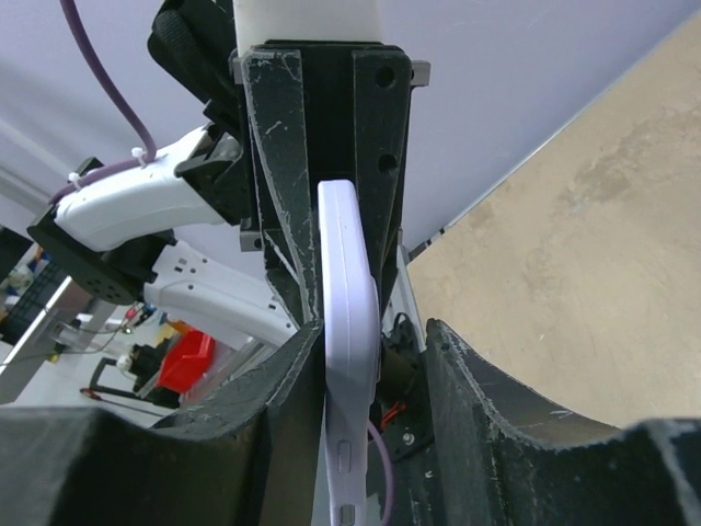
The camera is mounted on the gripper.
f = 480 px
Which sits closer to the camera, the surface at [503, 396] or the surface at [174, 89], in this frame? the surface at [503, 396]
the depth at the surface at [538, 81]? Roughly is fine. 685 mm
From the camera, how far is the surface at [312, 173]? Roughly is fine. 186 mm
